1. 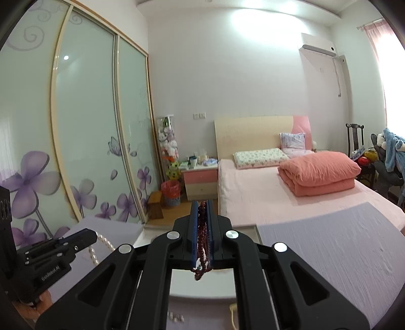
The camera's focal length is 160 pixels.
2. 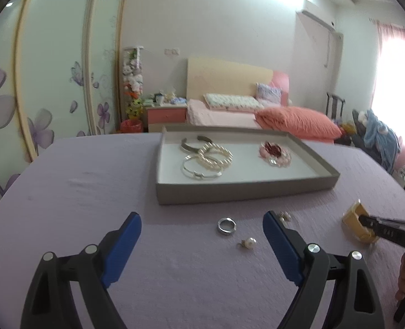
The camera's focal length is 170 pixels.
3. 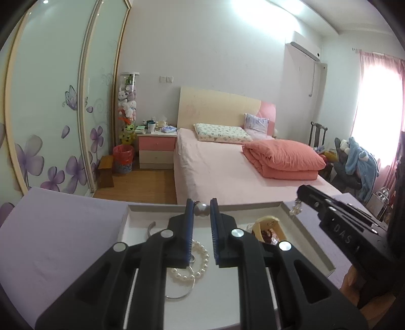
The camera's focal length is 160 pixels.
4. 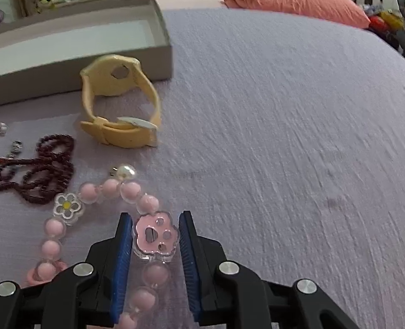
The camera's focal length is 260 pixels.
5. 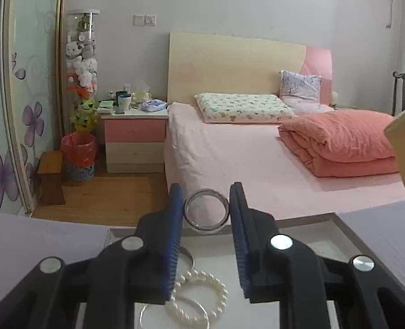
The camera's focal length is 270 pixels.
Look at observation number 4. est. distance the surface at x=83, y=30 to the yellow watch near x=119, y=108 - 0.7 ft
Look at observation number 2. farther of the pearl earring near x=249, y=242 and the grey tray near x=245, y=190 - the grey tray
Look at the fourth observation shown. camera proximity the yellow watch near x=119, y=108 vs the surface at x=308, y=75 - the yellow watch near x=119, y=108
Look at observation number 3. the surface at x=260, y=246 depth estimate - 0.2 ft
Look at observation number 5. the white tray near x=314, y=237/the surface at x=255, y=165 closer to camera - the white tray near x=314, y=237
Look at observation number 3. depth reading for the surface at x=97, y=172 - 4.6 ft
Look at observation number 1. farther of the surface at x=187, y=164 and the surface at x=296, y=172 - the surface at x=187, y=164
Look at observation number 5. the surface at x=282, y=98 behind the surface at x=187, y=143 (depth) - 2.1 ft
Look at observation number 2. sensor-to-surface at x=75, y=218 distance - 0.6 ft
